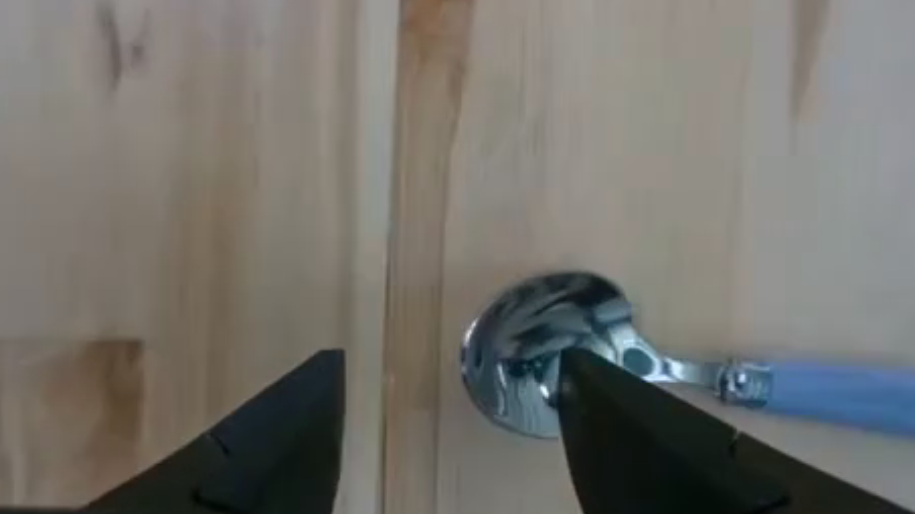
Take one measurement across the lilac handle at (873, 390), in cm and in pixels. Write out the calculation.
Actual span ≈ 1.6 cm
Edge pixels: (867, 427), (877, 369)
Span in pixels = √((877 − 867)² + (427 − 369)²) = 59 px
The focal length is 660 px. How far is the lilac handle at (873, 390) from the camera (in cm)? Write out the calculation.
Depth = focal length × actual span ÷ span in pixels = 660 × 1.6 ÷ 59 = 17.9 cm
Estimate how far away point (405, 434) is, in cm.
13.2
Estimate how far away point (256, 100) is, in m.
0.120
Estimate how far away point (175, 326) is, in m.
0.117
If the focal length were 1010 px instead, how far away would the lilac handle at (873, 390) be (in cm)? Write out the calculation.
Depth = focal length × actual span ÷ span in pixels = 1010 × 1.6 ÷ 59 = 27.4 cm
